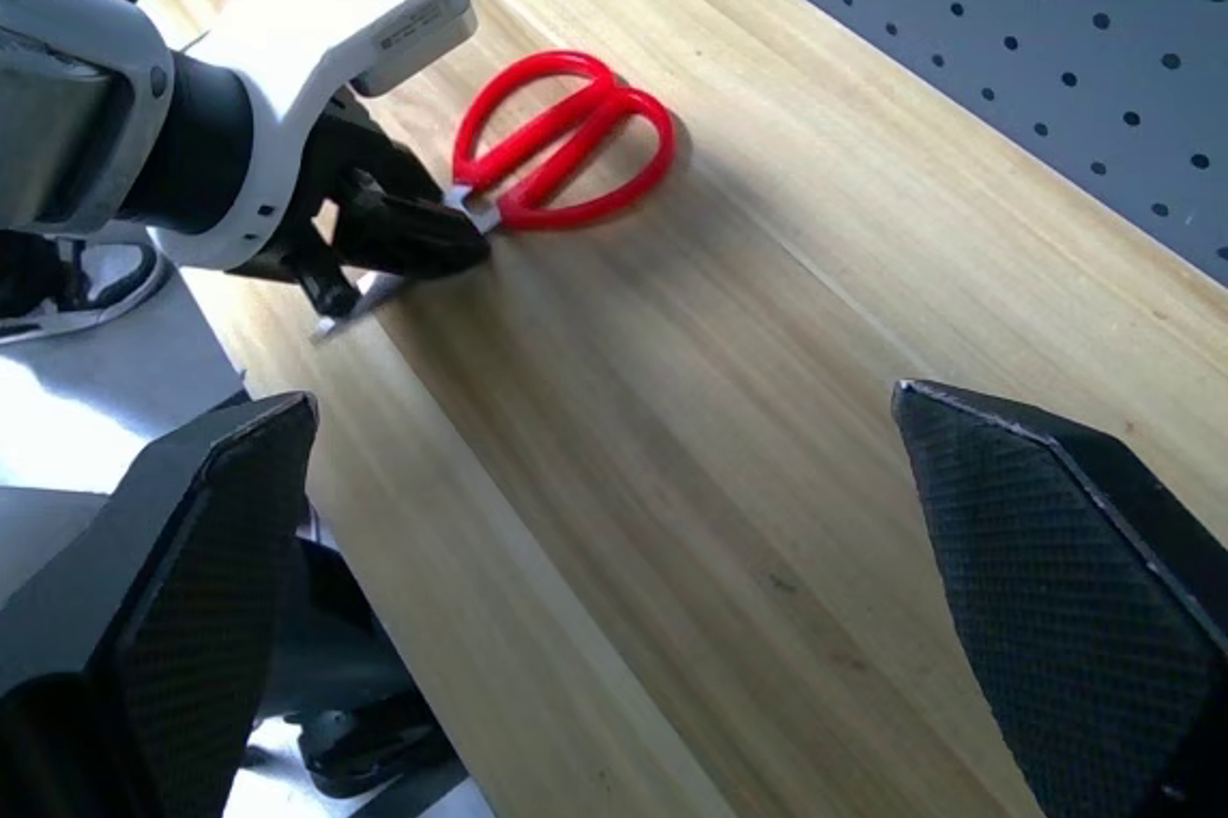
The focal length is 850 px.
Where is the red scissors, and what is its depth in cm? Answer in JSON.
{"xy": [606, 99], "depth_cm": 36.5}
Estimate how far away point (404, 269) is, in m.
0.310
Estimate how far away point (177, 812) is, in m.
0.066
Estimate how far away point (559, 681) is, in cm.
26.4
